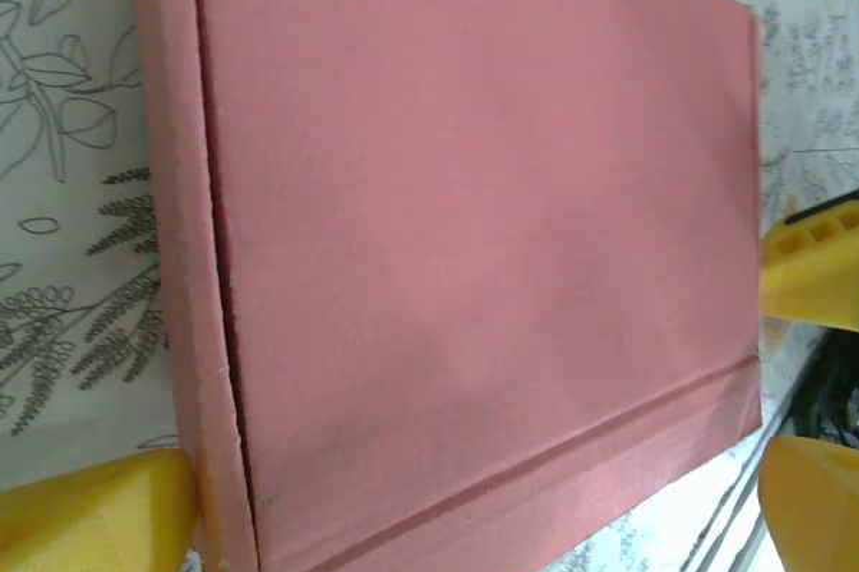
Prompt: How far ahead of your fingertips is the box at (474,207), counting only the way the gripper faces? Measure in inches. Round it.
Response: Approx. 2 inches.

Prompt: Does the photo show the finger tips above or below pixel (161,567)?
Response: In the photo, the finger tips are above pixel (161,567).

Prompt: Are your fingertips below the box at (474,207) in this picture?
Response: Yes.

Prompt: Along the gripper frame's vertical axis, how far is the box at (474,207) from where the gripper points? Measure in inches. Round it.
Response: 1 inch up.

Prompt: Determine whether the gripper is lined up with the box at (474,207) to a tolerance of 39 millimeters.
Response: Yes.

